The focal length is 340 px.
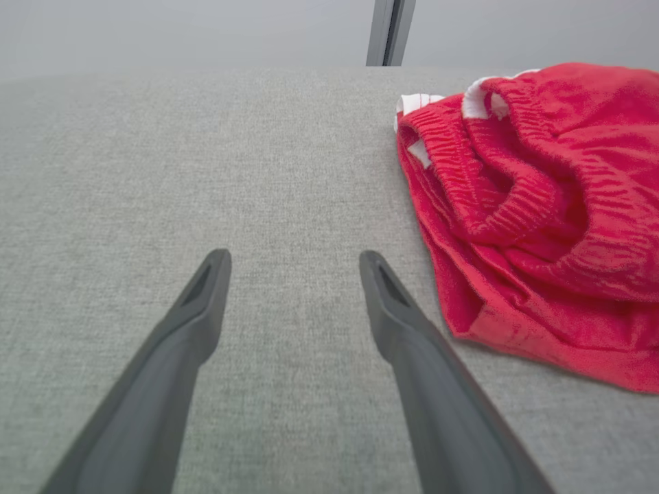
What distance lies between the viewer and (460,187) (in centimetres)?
14.6

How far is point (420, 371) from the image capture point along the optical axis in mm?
69

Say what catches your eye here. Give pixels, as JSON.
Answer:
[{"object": "garment", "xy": [587, 206]}]

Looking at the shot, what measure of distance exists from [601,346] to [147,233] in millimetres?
189

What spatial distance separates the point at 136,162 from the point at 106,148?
3.0cm

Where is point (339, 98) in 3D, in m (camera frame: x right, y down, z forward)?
(0.008, -0.114, 0.253)

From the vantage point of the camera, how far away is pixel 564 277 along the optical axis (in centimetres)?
11.6

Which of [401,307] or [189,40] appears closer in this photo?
[401,307]

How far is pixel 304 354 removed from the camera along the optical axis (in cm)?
12.2

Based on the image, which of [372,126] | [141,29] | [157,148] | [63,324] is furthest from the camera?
[141,29]

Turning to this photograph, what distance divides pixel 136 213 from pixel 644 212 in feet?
0.669

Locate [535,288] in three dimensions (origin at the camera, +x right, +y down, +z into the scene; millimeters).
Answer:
(75, 15, 127)

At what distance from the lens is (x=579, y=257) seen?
0.109 meters

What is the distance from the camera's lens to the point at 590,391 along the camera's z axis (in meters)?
0.121

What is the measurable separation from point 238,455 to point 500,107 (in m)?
0.178

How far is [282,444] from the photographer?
0.344 ft

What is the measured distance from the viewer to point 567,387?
0.399ft

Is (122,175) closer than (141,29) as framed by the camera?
Yes
